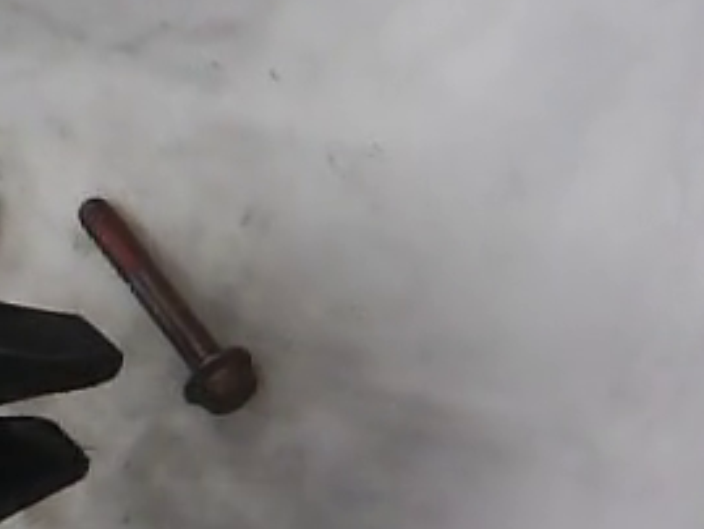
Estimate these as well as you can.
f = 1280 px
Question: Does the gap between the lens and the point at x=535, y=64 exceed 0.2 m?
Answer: Yes.

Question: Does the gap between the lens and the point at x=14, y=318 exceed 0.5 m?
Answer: No.

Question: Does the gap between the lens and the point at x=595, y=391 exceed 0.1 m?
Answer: Yes.

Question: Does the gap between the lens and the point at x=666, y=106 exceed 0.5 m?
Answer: No.

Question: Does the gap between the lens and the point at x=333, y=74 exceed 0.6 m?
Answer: No.

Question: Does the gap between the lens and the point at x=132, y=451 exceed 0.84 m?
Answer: No.

